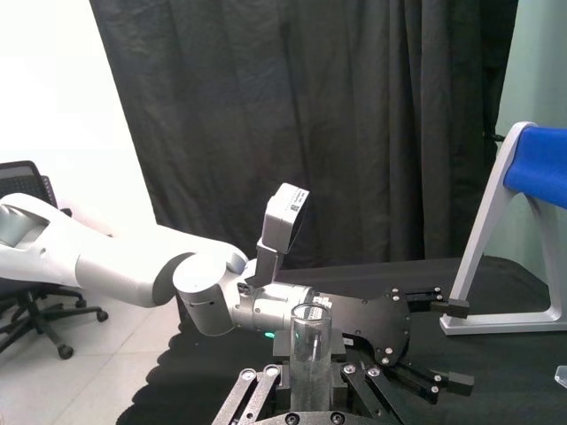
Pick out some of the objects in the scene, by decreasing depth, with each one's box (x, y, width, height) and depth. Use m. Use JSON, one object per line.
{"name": "black office chair", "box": [0, 161, 108, 198], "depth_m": 1.939}
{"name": "black curtain", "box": [90, 0, 427, 267], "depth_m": 0.997}

